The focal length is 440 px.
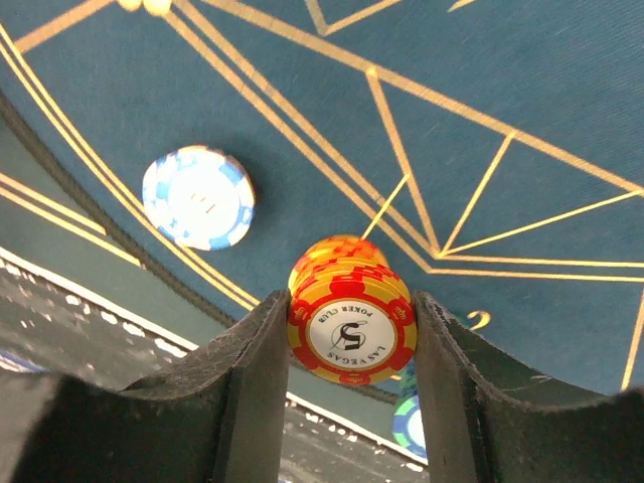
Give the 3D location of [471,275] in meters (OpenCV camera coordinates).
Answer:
(0.068, 0.015, 0.194)

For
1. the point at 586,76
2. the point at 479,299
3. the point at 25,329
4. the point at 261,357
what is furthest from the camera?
the point at 25,329

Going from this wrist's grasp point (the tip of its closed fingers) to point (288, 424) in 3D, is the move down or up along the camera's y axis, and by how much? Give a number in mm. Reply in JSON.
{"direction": "down", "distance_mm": 80}

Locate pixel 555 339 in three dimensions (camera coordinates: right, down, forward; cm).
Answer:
(11.3, 4.7, 20.1)

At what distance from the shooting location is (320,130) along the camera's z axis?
0.178 metres

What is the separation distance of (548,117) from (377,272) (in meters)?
0.094

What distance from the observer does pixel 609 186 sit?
16.7 centimetres

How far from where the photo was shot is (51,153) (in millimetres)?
203

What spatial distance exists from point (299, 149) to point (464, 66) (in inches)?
2.82

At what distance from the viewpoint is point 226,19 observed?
0.546ft

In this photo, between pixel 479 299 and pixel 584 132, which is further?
pixel 479 299

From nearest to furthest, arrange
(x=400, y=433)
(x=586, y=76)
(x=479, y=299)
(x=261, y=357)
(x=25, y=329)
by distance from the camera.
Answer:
(x=261, y=357) < (x=586, y=76) < (x=400, y=433) < (x=479, y=299) < (x=25, y=329)

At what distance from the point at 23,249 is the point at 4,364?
81mm

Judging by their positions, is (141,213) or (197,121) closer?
(197,121)

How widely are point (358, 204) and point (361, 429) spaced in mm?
141

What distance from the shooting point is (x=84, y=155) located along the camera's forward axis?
0.661 feet

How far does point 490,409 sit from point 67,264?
0.232 metres

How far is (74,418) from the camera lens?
0.042m

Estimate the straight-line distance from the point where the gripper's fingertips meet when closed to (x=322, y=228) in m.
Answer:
0.060

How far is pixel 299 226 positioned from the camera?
0.198 m

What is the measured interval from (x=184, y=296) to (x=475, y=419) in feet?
0.603

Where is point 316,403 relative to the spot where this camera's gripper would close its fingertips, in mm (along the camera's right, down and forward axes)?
(-13, 64, 101)

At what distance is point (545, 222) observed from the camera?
0.584 ft

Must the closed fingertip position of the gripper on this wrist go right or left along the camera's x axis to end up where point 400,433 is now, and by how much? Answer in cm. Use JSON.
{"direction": "right", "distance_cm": 2.2}

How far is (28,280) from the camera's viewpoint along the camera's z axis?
0.791ft

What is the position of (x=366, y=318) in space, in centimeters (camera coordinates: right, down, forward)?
(1.3, 2.3, 12.8)

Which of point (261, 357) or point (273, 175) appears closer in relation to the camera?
point (261, 357)
